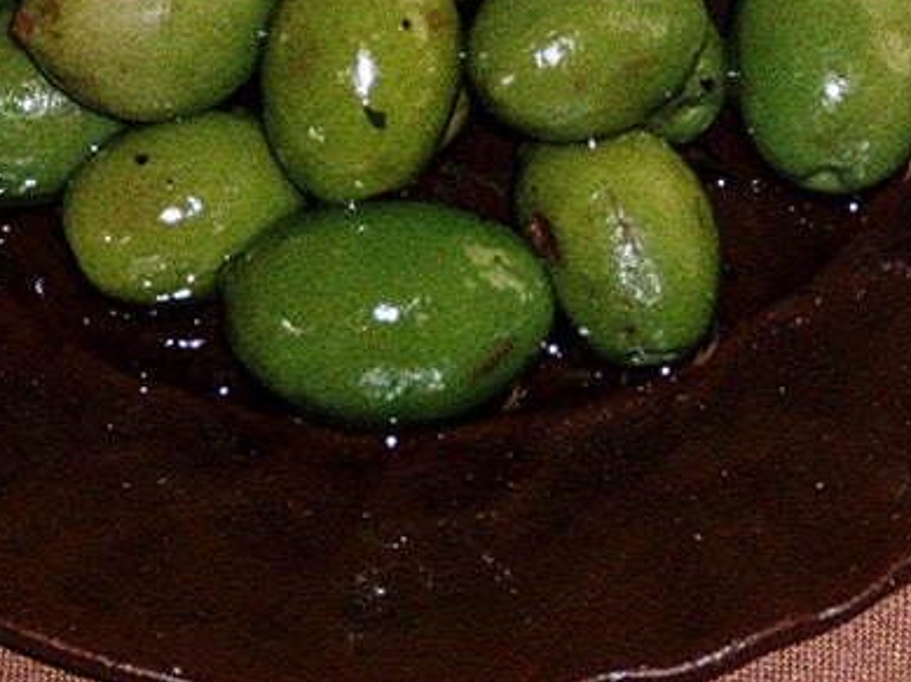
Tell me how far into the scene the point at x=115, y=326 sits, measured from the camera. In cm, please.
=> 50
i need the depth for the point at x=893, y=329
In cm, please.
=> 49
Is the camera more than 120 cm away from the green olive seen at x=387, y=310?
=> no
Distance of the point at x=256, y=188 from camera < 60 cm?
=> yes
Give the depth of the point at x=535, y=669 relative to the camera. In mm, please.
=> 471
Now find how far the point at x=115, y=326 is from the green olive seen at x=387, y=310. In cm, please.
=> 3
